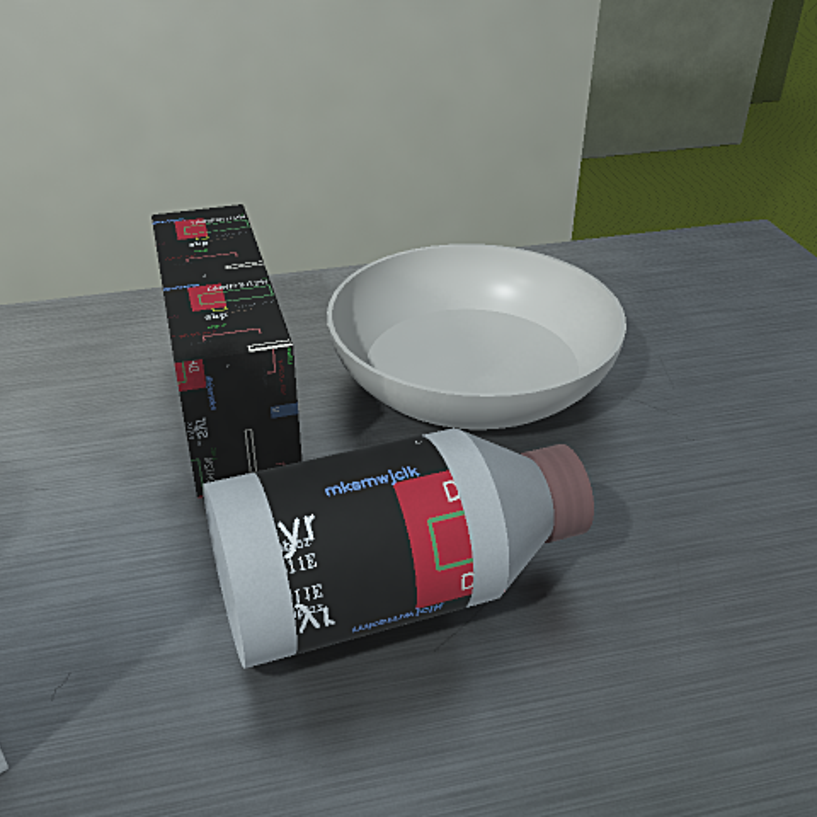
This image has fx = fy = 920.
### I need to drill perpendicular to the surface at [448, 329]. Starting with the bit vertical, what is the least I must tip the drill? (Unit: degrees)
0°.

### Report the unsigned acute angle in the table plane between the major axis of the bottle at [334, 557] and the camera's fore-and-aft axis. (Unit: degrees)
69°.

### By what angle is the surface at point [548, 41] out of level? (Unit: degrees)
90°.

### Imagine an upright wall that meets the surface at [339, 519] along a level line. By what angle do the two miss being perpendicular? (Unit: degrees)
29°.

